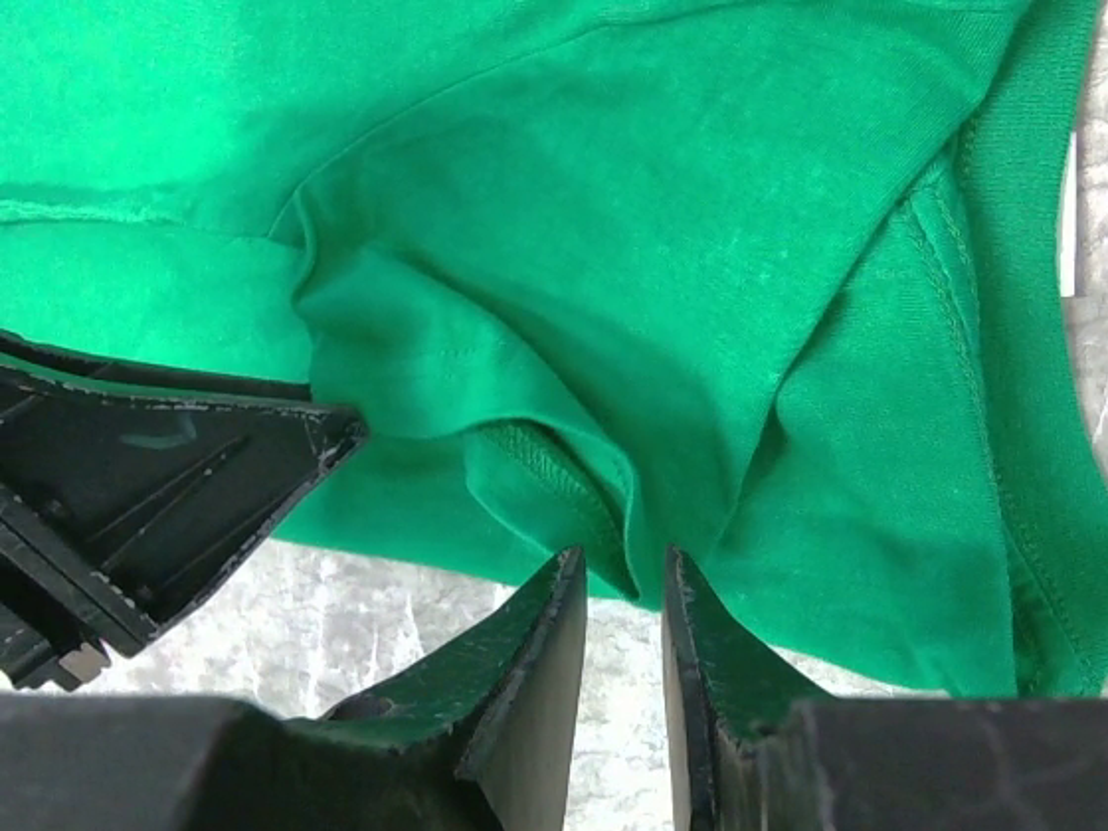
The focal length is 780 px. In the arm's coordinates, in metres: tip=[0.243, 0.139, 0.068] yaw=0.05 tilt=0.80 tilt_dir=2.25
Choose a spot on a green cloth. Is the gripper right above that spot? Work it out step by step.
Green cloth: at (653, 258)
Where the gripper would land: (720, 511)
Offset right in the image: about -0.019 m
Offset up in the image: about 0.058 m
Image right, in the arm's axes = (cos(yaw), sin(yaw)) = (cos(0.05), sin(0.05)) = (0.999, 0.050)
Image up, in the arm's axes = (-sin(yaw), cos(yaw)) = (-0.050, 0.999)
Move = offset right * image right + offset up * image up = -0.019 * (0.999, 0.050) + 0.058 * (-0.050, 0.999) = (-0.022, 0.057) m
Goal = tip + move = (0.243, 0.139) + (-0.022, 0.057) = (0.221, 0.196) m
Length of the move = sqrt((-0.022)^2 + 0.057^2) = 0.061 m
Lined up (within 0.02 m)? 0.061 >= 0.02, so no
